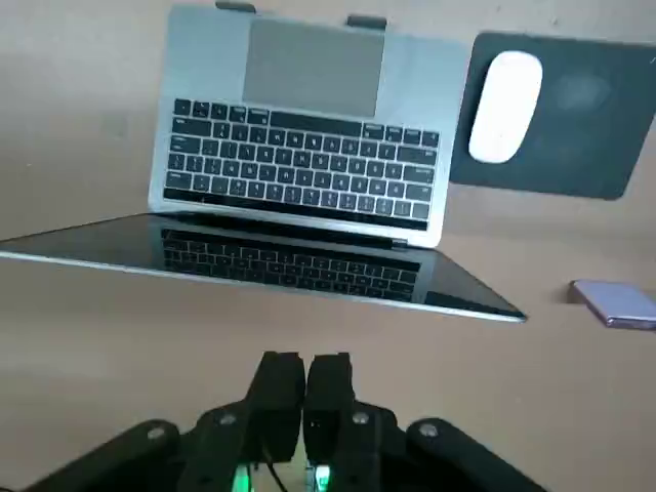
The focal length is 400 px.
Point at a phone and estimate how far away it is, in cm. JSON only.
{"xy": [615, 303], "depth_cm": 46.2}
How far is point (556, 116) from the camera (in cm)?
44.0
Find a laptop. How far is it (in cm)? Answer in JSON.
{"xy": [308, 155], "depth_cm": 40.4}
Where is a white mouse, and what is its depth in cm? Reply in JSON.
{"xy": [504, 92], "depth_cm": 41.2}
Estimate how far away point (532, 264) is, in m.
0.51
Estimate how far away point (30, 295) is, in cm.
58.1
